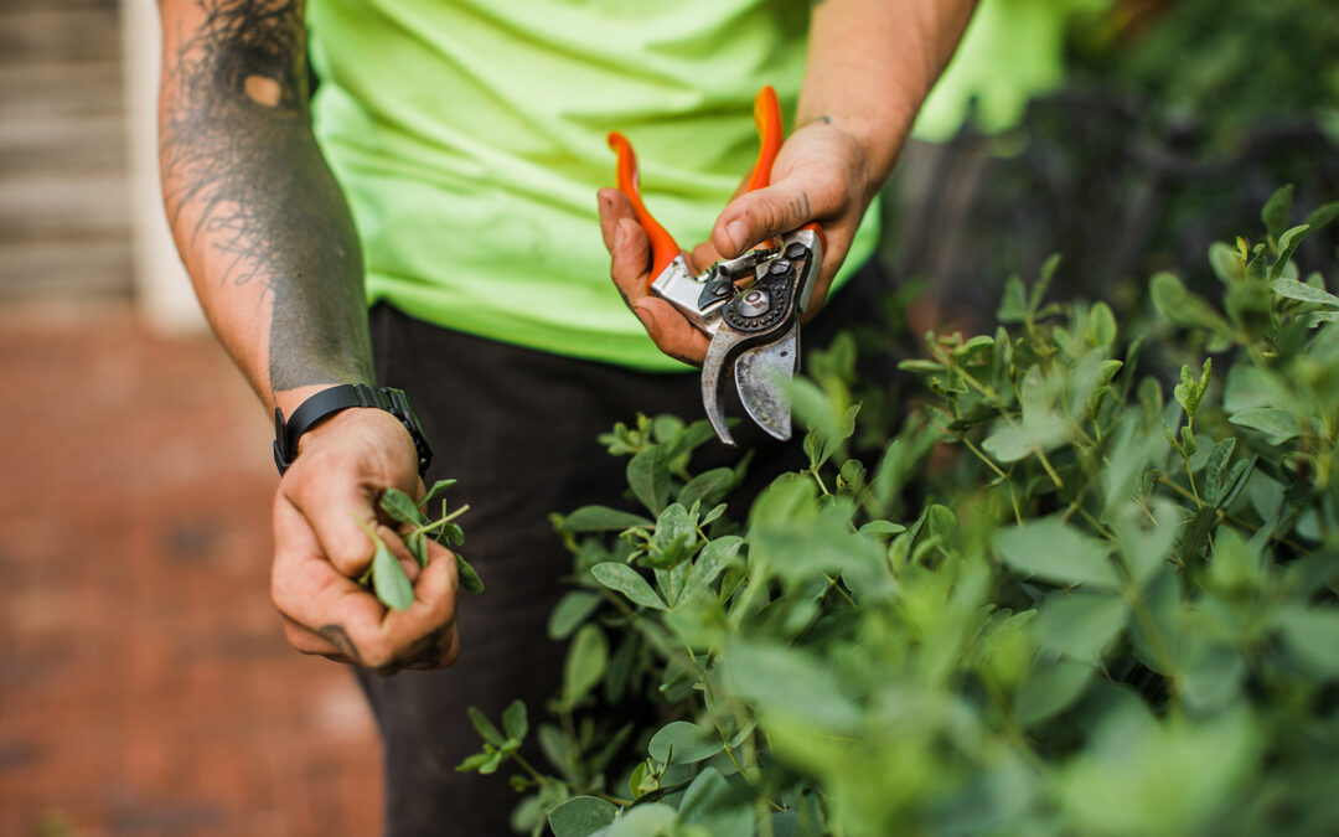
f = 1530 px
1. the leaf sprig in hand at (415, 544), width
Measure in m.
0.058 m
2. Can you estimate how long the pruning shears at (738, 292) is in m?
Roughly 0.188 m.
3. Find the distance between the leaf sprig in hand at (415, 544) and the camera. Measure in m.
It's about 0.686 m away.
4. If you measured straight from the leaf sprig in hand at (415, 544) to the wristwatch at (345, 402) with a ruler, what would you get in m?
0.117 m or so.
